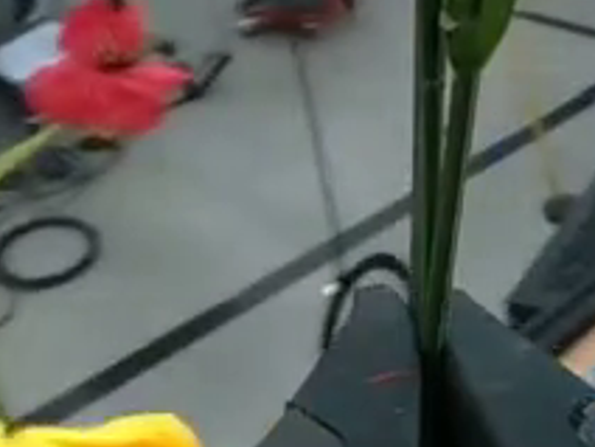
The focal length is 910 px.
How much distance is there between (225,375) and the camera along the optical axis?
1.850m

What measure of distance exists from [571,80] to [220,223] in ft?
3.919

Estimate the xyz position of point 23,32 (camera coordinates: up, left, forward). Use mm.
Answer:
(656, 934, 3131)

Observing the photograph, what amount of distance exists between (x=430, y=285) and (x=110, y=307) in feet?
6.733

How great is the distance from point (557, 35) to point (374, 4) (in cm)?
75.9

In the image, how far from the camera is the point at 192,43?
3.214 meters

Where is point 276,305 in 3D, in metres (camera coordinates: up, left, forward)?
(-0.178, 0.044, 2.021)

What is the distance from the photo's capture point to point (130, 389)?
185.7cm

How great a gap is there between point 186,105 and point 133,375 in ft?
4.087

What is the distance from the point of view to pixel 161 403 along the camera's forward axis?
1806 millimetres

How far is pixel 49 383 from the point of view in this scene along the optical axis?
1.900 meters

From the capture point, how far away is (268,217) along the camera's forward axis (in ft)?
7.596

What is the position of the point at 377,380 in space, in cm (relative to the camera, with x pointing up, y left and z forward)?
(-1.4, -0.7, 8.0)

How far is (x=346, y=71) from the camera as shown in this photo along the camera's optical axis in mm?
3005

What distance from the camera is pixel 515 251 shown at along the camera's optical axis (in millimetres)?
2072

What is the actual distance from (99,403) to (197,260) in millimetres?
481

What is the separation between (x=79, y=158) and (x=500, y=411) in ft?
8.960

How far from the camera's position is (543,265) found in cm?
104.9

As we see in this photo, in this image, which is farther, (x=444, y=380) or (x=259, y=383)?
(x=259, y=383)
